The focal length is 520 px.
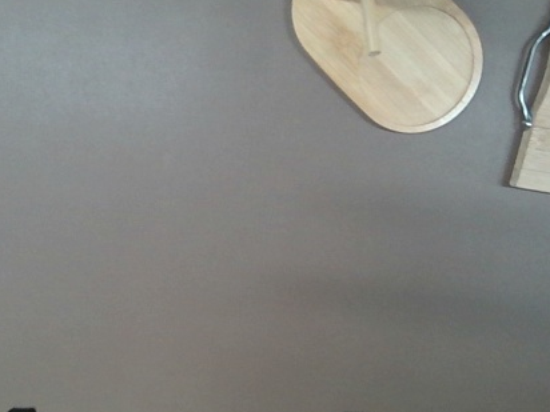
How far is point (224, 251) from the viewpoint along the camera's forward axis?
593 mm

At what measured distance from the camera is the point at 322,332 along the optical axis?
615mm

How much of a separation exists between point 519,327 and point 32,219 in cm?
58.4

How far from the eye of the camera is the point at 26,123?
0.559 metres

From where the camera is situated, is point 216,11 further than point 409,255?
No

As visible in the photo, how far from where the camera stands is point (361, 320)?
615mm

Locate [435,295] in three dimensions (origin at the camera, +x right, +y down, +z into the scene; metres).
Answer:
(0.186, 0.105, 0.615)

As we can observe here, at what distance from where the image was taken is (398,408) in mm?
634

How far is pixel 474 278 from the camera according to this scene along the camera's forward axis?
0.614m

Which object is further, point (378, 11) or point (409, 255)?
point (409, 255)

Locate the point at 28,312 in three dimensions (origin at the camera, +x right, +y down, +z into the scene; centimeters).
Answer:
(-29.8, 12.9, 59.1)

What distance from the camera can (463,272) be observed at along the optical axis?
24.11 inches

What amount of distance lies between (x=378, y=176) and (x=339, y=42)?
149mm

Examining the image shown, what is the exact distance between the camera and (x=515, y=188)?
0.600 metres

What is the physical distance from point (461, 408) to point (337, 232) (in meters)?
0.272

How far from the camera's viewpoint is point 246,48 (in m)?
0.563

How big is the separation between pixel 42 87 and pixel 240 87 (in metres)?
0.218

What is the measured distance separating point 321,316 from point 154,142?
279 millimetres

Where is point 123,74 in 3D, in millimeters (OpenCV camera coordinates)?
(-164, -143, 558)

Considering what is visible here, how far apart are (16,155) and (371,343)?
467 mm
